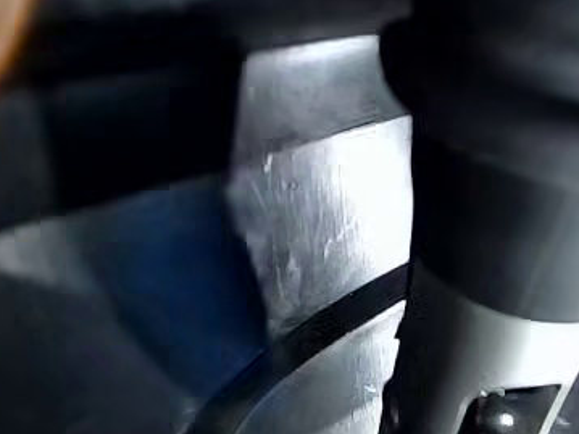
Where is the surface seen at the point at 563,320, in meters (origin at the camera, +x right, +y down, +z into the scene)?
(0.039, 0.015, 0.064)

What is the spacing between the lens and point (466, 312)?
0.069 metres

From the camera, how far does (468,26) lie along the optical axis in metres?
0.054

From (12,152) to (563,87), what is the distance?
0.178 m

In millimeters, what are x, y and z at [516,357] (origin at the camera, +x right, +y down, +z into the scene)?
(35, 21, 69)

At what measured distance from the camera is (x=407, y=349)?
0.273 ft

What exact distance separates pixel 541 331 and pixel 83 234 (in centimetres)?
13.4

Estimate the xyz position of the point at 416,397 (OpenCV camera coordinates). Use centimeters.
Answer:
(2.2, 3.2, 8.3)

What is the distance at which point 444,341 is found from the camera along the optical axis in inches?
2.94

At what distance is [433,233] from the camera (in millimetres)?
69

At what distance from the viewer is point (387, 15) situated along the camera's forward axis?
0.116 meters

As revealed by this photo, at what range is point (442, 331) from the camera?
7.4cm

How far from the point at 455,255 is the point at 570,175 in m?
0.020

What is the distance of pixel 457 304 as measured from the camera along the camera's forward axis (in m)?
0.070

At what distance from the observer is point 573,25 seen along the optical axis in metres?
0.048

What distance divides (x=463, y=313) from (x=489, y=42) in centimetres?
3.9

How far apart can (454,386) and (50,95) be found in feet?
0.477

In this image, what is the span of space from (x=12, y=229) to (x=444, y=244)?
136 mm
